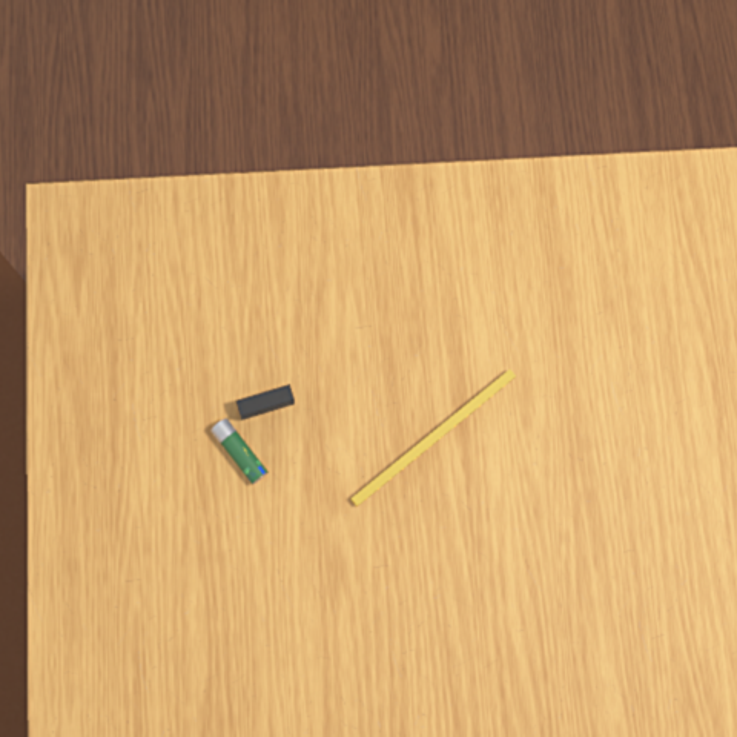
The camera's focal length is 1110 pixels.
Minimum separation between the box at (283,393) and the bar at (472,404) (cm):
11.2cm
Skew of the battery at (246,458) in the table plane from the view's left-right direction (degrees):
51°
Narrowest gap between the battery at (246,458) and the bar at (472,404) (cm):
8.7cm
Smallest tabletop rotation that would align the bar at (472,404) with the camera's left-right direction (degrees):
40°
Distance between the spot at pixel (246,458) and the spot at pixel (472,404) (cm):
23.7cm
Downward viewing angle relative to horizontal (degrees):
77°
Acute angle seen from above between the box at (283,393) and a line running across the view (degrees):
18°
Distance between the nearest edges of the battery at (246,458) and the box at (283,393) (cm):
1.1cm
